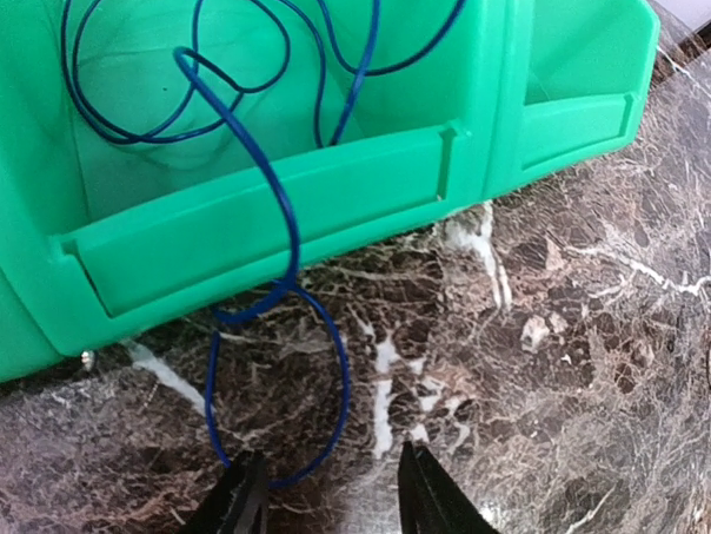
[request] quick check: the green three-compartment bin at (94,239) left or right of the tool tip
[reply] left
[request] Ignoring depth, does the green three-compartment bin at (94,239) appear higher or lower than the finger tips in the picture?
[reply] higher
